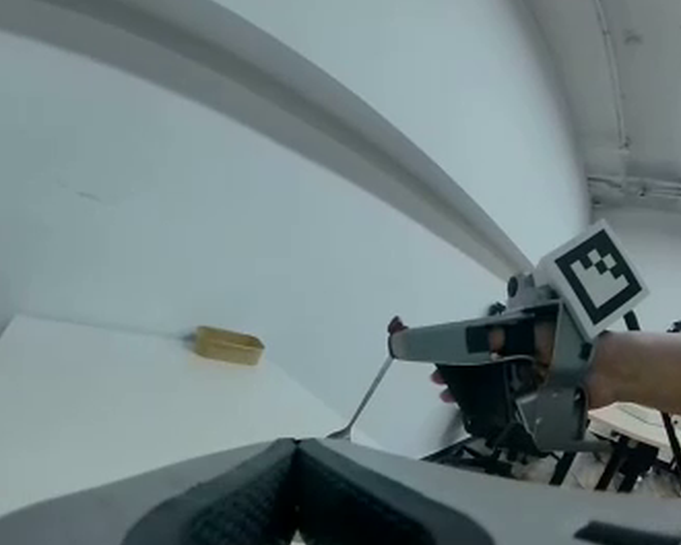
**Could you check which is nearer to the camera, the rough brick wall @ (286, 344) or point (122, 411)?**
I can't find the rough brick wall in this picture.

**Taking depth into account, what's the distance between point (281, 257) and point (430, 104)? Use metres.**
The vector from point (281, 257) to point (430, 104) has a length of 0.749 m.

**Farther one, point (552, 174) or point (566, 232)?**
Between point (552, 174) and point (566, 232), the greater distance from the camera belongs to point (566, 232).

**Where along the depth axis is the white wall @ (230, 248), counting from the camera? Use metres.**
The image puts the white wall @ (230, 248) at a depth of 0.790 m.

